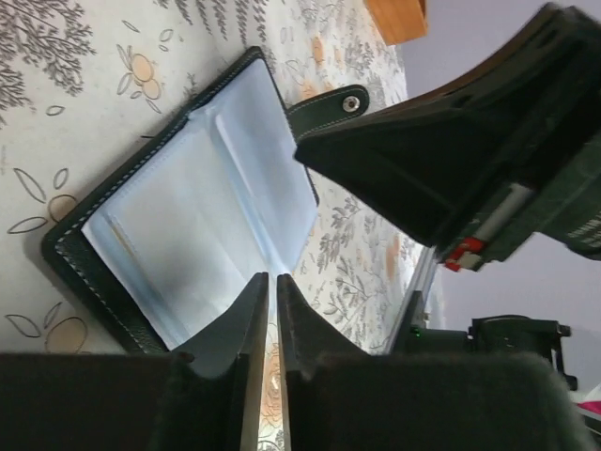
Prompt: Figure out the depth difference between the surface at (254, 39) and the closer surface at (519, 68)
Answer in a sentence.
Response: Seen from the camera, the surface at (254, 39) lies further off than the surface at (519, 68) by about 7.0 centimetres.

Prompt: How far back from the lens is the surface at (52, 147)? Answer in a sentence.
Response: The surface at (52, 147) is at a depth of 11.0 centimetres.

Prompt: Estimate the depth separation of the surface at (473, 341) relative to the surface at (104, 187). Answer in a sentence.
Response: The front-to-back separation from the surface at (104, 187) back to the surface at (473, 341) is 31.6 centimetres.

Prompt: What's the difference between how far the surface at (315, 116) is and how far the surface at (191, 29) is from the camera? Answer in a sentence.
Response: The surface at (315, 116) is more remote from the camera than the surface at (191, 29) by 8.0 centimetres.

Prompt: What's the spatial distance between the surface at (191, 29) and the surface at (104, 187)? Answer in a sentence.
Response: The distance from the surface at (191, 29) to the surface at (104, 187) is 8.9 centimetres.

